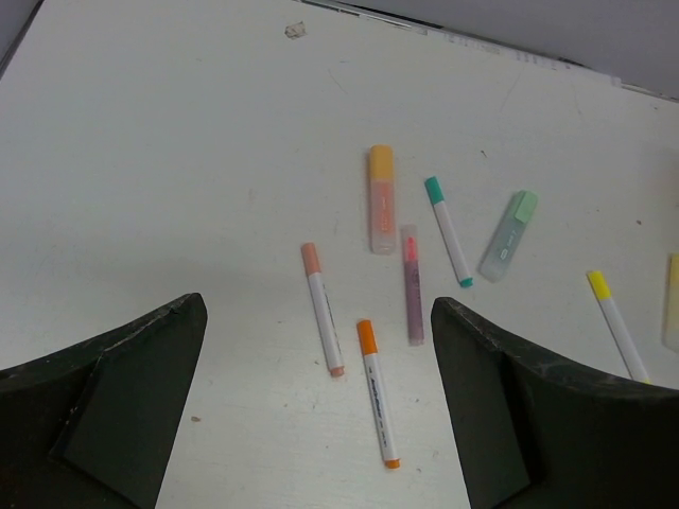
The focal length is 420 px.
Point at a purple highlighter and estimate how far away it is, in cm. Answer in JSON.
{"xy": [408, 232], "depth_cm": 42.0}
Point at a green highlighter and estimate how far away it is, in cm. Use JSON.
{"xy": [517, 216], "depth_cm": 44.0}
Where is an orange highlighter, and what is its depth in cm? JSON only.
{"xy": [383, 223], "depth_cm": 40.8}
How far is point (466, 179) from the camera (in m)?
0.463
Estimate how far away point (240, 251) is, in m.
0.382
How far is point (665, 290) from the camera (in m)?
0.462
